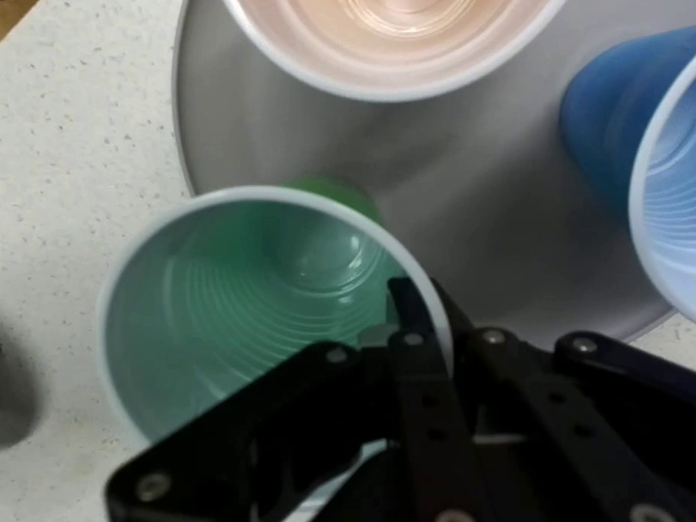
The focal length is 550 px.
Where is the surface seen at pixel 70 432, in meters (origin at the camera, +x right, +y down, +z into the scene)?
(-0.186, 0.115, 0.362)

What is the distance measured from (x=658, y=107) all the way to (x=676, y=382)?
2.49 inches

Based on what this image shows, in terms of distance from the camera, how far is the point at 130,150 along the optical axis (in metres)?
0.28

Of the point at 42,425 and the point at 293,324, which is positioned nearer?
the point at 293,324

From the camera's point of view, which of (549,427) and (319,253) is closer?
(549,427)

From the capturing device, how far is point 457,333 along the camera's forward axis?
0.450ft

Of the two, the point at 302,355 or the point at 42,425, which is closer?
the point at 302,355

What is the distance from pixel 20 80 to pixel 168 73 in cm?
8.1

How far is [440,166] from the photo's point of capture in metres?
0.26

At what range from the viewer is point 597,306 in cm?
28.0

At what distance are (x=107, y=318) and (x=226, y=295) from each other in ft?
0.19

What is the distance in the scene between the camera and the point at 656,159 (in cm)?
25.0

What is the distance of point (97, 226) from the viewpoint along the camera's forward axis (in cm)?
30.1

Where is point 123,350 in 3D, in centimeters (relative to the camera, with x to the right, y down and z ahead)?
(-7.0, 2.8, 16.8)

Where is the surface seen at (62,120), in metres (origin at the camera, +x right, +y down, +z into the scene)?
(-0.149, -0.073, 0.280)

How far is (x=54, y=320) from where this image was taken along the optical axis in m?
0.33

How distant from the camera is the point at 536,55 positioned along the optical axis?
241mm

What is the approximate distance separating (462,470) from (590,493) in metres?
0.02

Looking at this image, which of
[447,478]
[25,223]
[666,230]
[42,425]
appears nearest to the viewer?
[447,478]

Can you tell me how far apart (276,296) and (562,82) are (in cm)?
15.4

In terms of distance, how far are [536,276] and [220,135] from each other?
0.17 meters

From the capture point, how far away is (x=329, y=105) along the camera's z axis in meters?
0.26

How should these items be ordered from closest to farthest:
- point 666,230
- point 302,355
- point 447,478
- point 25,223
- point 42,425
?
point 447,478, point 302,355, point 666,230, point 25,223, point 42,425
